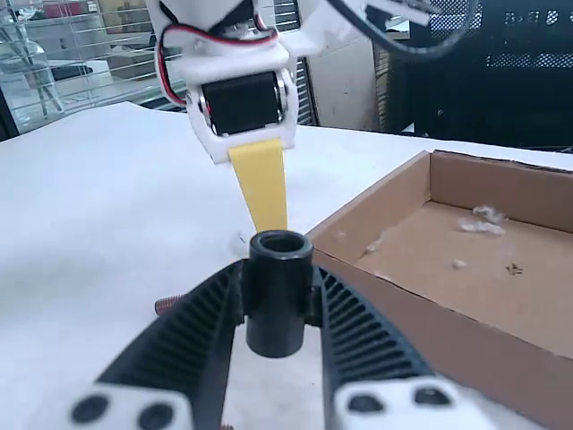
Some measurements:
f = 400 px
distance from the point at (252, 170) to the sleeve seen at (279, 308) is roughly 7.7 cm
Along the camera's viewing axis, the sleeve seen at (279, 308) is 12.1 cm out.
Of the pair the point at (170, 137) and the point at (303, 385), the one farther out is the point at (170, 137).
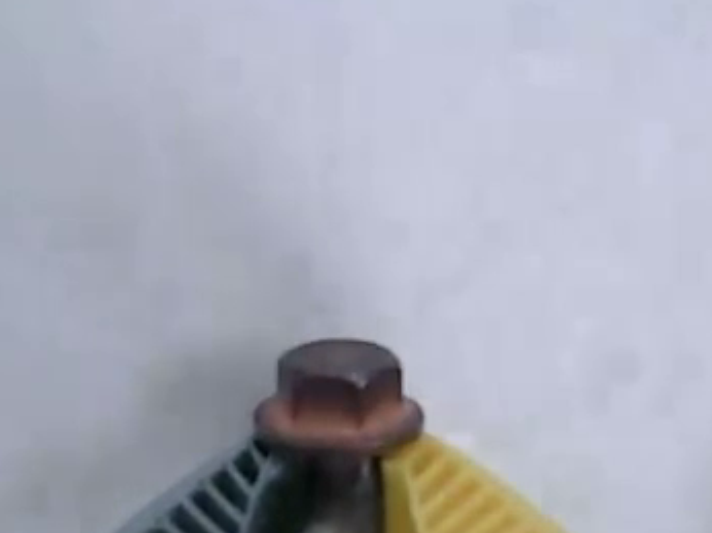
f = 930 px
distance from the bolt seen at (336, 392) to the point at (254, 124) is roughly 5.2 cm
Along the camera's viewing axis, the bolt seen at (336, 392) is 11.8 cm out.
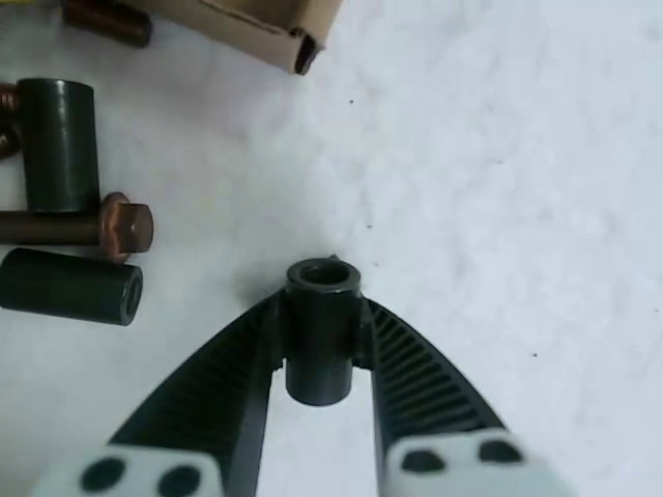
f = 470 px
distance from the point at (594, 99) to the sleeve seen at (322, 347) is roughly 11.8 cm
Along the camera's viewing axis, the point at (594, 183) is 15.5 cm out.
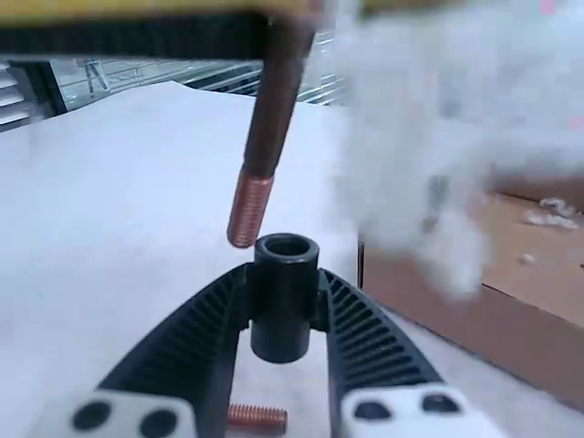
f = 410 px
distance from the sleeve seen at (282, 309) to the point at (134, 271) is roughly 17.0 cm
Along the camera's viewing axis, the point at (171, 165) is 40.6 cm out.
